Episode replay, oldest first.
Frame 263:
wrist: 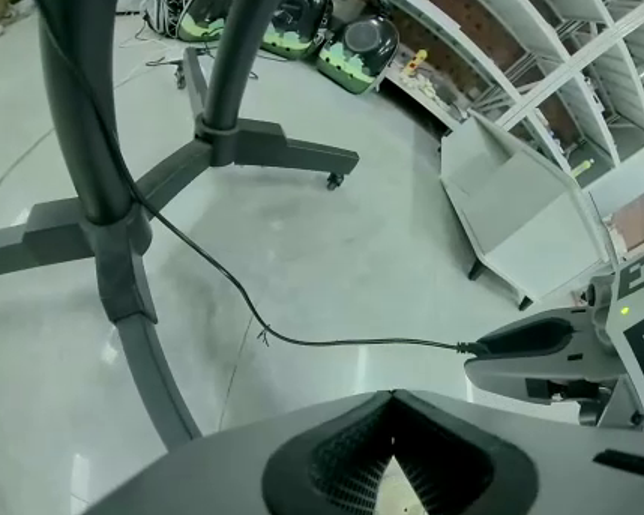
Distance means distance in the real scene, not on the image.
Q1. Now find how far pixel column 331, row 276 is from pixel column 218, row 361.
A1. 23.9 cm.

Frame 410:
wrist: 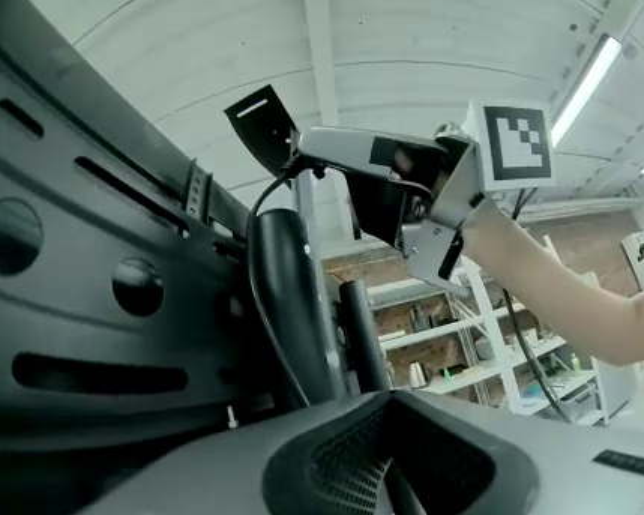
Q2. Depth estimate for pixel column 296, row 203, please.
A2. 34.4 cm.

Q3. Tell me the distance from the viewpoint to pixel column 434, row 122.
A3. 155.0 cm.

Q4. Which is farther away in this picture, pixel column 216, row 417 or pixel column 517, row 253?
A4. Pixel column 517, row 253.

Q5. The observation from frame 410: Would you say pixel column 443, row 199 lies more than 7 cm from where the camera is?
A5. Yes.

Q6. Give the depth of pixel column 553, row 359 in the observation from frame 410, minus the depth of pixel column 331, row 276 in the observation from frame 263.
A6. 107.3 cm.

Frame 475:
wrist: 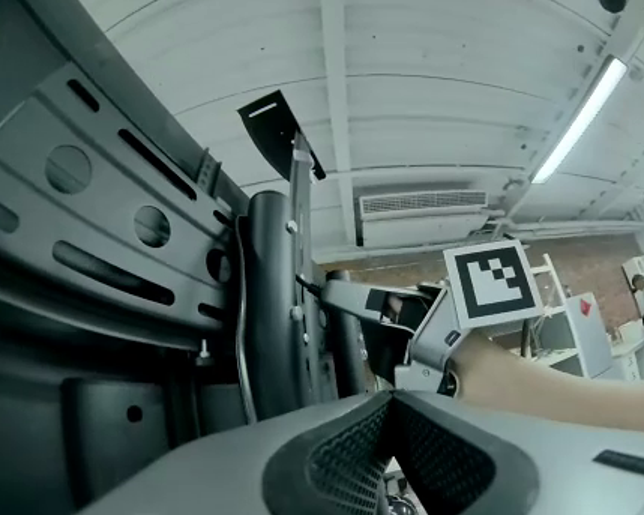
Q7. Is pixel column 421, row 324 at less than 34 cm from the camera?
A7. Yes.

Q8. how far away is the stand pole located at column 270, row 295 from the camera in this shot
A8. 19.7 cm.

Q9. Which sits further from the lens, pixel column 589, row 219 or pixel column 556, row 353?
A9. Pixel column 589, row 219.

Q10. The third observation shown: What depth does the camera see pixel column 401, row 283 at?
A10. 245.3 cm.

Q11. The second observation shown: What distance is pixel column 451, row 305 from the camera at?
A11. 212.7 cm.

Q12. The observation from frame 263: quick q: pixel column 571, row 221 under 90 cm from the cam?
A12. Yes.

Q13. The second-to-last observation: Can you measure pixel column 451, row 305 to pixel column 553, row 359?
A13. 140.7 cm.

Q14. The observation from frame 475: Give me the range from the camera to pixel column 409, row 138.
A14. 165.7 cm.

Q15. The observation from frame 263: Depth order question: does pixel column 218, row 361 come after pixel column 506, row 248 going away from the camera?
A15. No.

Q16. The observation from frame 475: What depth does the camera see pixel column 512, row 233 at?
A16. 220.5 cm.

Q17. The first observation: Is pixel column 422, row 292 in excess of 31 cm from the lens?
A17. Yes.

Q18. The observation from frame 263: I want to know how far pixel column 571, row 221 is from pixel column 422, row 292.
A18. 51.9 cm.

